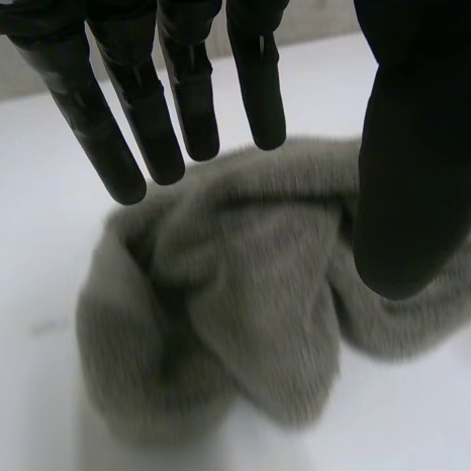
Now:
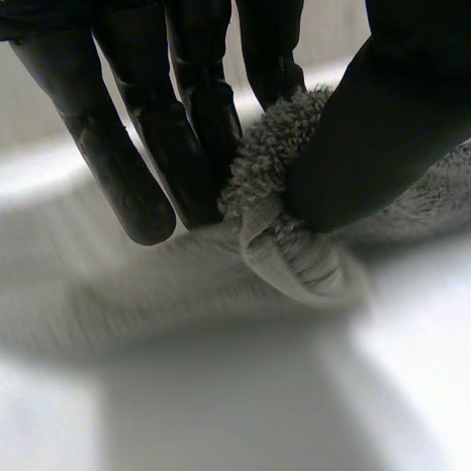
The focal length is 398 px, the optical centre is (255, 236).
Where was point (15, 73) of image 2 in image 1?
[15, 49]
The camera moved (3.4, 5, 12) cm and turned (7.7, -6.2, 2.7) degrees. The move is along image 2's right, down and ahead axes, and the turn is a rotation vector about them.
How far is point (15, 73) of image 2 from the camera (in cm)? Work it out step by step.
In image 1: (15, 49)
Lens distortion: small
Corrected for the turn = (15, 49) rotated by (-7.7, 6.2, -2.7) degrees = (74, 128)
Parallax in x = 74 - 15 = 59 px
Pixels from centre = 74 - 255 = -181 px
Depth = (focal length × move right - pixels from centre × move ahead) / parallax = (398 × 3.4 - (-181) × 12) / 59 = (1353.2 - (-2172)) / 59 = 3525.2 / 59 = 59.7 cm
